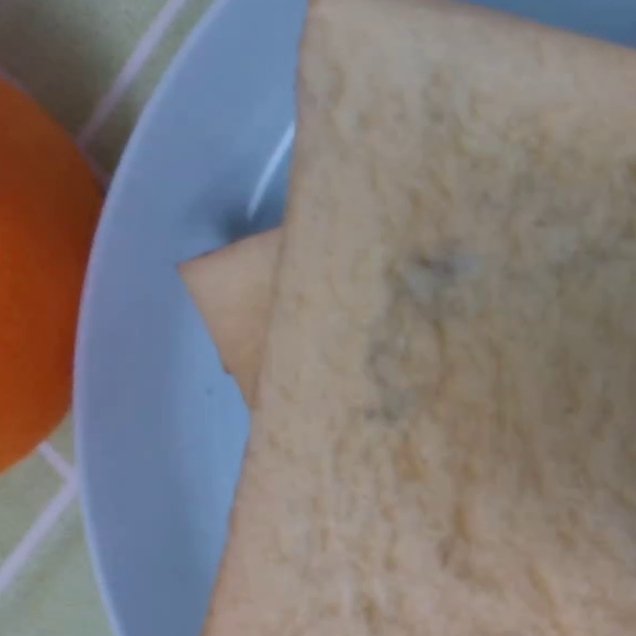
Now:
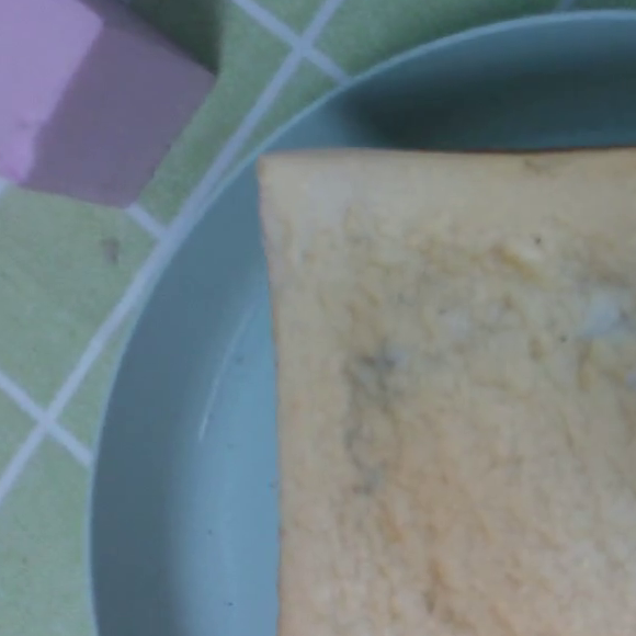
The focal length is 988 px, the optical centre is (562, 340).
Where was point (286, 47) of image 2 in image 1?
out of view
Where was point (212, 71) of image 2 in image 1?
out of view
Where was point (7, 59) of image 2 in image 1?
out of view
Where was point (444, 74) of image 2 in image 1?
out of view
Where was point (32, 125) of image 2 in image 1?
out of view
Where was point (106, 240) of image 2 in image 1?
out of view
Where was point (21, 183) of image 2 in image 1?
out of view
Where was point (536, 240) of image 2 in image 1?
moved
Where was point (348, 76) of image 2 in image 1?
out of view
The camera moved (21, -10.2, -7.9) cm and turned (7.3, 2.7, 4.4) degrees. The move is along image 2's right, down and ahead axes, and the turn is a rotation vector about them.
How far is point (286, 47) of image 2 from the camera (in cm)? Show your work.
Match in image 1: out of view, so can't triangulate
Depth ≈ 20.7 cm
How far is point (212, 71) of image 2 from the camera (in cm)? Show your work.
Match in image 1: out of view, so can't triangulate
Depth ≈ 20.9 cm
